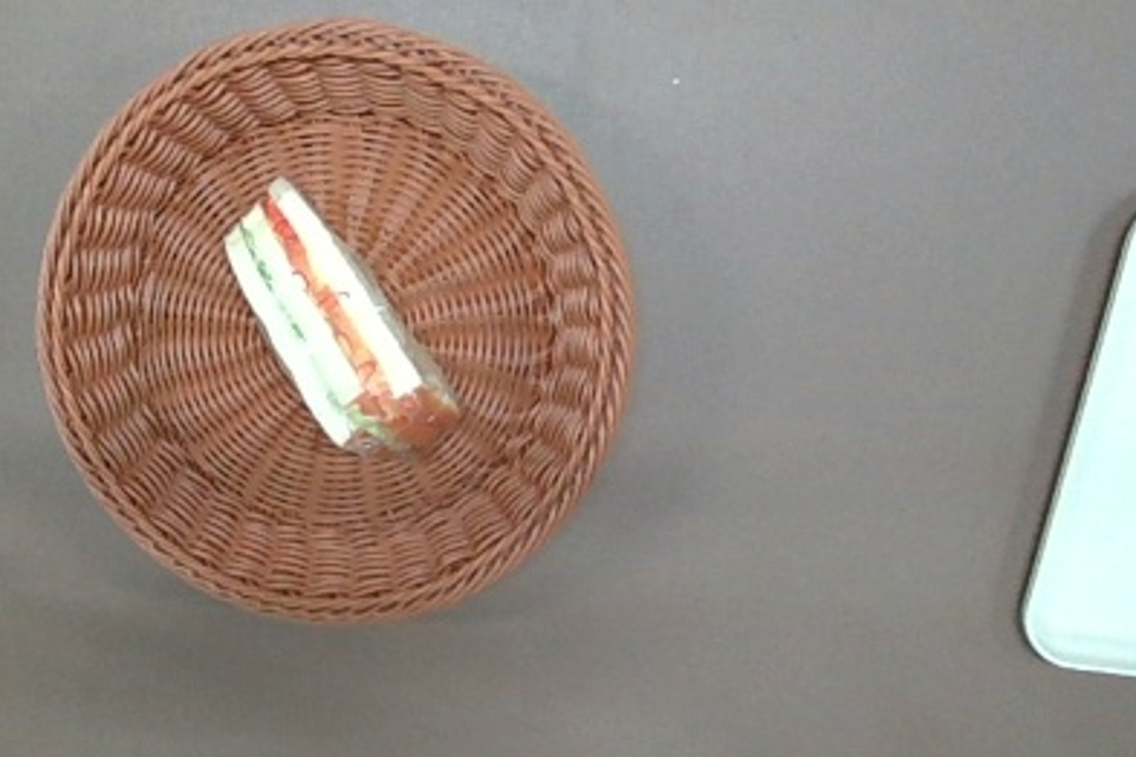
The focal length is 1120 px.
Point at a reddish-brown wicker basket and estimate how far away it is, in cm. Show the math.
Pixel: (440, 169)
Opposite edges: (335, 21), (335, 619)
Apparent size = 619 - 21 = 598 px
True size ≈ 29.1 cm
Depth = focal length · true size / apparent size = 1120 · 29.1 / 598 = 54.5 cm
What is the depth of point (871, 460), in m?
0.611
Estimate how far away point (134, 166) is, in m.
0.544
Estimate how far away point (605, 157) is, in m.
0.575
